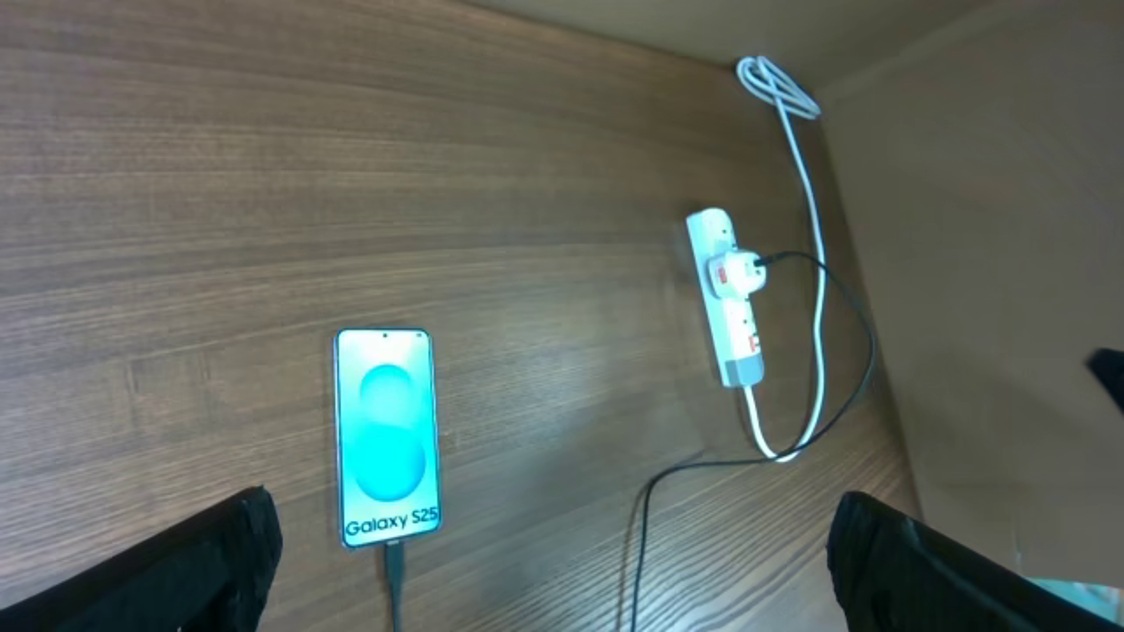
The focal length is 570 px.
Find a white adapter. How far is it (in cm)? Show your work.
Pixel: (731, 278)
Edge pixels: (717, 210), (755, 383)
Size in pixels = √((755 − 717)² + (383 − 210)²) = 177 px
Physical size ≈ 20.0 cm
Depth = focal length × physical size / size in pixels = 570 × 20.0 / 177 = 64.4 cm
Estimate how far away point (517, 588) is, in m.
0.439
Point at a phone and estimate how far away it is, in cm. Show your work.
Pixel: (389, 464)
Edge pixels: (382, 329), (391, 539)
Size in pixels = √((391 − 382)² + (539 − 329)²) = 210 px
Physical size ≈ 14.4 cm
Depth = focal length × physical size / size in pixels = 570 × 14.4 / 210 = 39.1 cm
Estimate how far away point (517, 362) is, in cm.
47.8
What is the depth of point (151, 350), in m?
0.327
